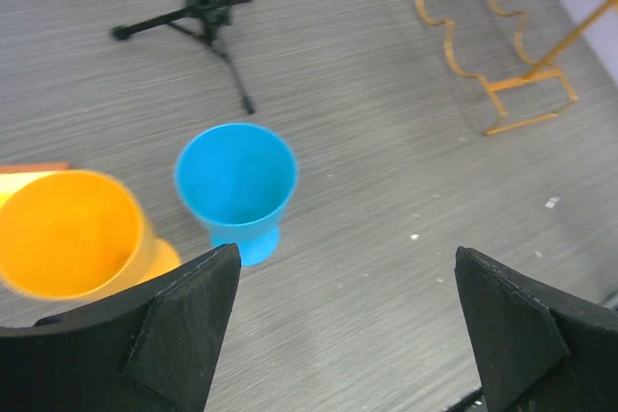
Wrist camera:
Input: Reading the scene left to right like a line of text, which comes first, the blue cup at pixel (238,163) or the orange cup at pixel (75,246)?
Output: The orange cup.
Input: Seen from behind a backlit sign showing this photo, does the orange cup at pixel (75,246) appear to the left or right of the blue cup at pixel (238,163)?
Output: Right.
